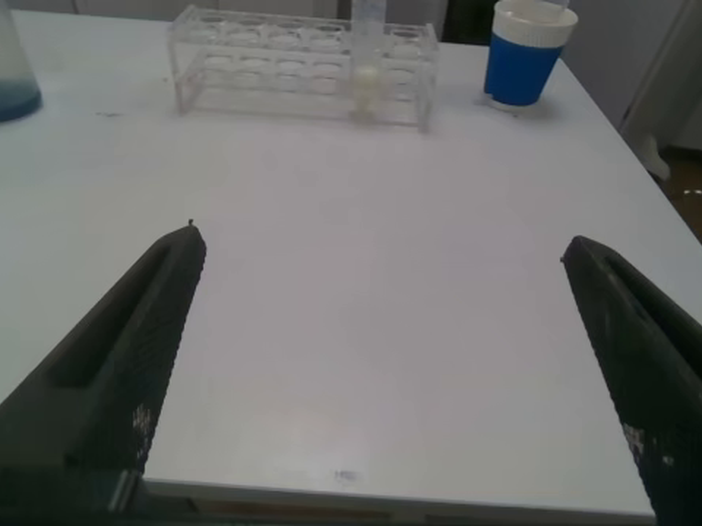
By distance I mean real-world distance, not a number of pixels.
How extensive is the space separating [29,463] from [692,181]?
2053 mm

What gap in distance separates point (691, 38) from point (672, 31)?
0.110 m

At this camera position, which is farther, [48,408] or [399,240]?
[399,240]

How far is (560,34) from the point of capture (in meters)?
0.442

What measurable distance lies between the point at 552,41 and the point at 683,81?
1454mm

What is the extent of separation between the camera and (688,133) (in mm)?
1756

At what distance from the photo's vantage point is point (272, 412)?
0.237m

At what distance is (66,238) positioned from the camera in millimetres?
317

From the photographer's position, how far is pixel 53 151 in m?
0.391

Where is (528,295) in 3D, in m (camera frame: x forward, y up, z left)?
(0.305, -0.021, -0.114)

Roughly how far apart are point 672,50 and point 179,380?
165.6 cm

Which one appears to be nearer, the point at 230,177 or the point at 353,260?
the point at 353,260

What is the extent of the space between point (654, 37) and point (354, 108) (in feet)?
4.406

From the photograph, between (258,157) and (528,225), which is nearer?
(528,225)

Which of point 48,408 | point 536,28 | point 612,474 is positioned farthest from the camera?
point 536,28

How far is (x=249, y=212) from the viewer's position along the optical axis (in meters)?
0.348

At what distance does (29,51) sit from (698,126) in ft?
6.697

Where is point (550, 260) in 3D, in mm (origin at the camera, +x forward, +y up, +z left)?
(331, 1, -139)

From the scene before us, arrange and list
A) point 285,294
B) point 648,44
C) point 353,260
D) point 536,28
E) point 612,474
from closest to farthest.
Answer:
point 612,474 → point 285,294 → point 353,260 → point 536,28 → point 648,44

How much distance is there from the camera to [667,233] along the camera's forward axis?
364mm

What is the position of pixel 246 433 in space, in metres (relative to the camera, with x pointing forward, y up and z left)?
(0.229, -0.083, 0.051)

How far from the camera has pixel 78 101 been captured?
0.456m

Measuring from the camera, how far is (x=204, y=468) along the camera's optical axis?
0.215 meters
